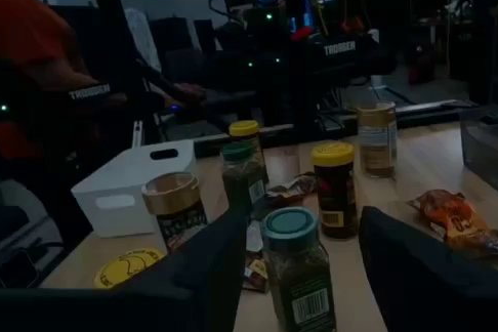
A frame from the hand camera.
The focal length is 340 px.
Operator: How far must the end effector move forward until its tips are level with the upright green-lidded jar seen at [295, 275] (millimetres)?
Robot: 97
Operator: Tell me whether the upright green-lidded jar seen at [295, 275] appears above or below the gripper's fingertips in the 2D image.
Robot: below
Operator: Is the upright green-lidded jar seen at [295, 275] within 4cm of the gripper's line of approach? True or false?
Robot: false
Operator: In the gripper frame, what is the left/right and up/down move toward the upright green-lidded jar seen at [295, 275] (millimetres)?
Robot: right: 4 and down: 100
